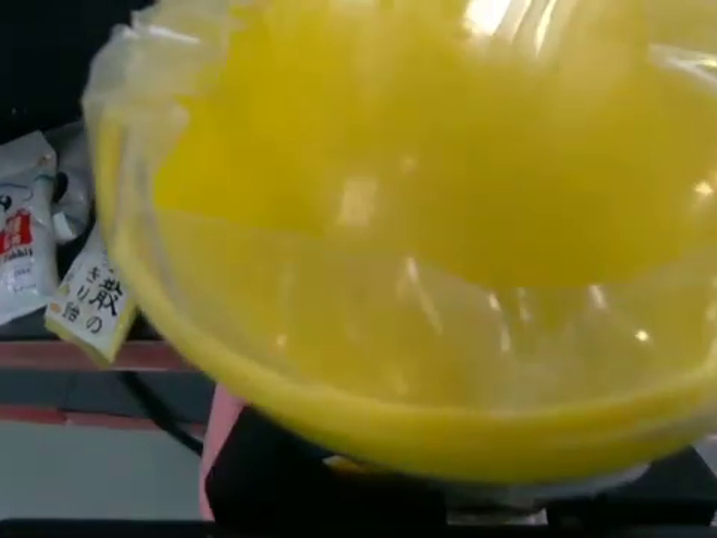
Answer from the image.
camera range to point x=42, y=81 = 619 millimeters
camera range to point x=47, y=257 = 568 millimeters
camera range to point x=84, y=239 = 593 millimeters
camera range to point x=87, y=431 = 1094 millimeters
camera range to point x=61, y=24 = 532 millimeters
